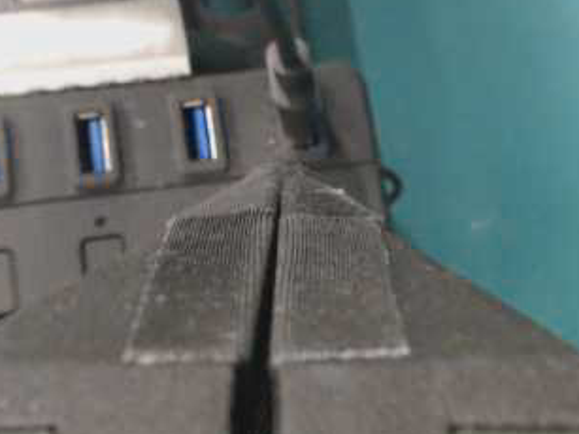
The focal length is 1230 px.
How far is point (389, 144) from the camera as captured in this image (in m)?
0.301

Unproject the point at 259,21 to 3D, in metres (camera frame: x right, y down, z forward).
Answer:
(-0.007, -0.047, 0.296)

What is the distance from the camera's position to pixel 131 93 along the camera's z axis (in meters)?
0.241

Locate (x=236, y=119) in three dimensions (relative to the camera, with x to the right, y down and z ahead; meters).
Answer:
(-0.010, -0.019, 0.241)

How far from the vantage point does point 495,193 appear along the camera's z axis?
29.9cm

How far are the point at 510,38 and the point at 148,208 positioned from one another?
0.121 metres

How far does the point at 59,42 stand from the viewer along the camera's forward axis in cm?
24.3

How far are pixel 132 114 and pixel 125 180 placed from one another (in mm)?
14

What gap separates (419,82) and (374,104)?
13 millimetres

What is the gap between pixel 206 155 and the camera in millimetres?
239

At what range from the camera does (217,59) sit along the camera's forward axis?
0.922 ft

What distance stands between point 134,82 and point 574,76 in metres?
0.122

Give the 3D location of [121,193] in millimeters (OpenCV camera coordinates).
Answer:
(-32, -5, 235)

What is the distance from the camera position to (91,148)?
23.8 cm

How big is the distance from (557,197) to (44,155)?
13.0cm

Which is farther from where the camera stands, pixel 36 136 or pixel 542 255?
pixel 542 255

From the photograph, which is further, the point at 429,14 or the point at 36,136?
the point at 429,14

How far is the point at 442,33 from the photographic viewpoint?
12.20 inches

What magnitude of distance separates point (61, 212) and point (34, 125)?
0.060 ft

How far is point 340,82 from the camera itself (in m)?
0.245
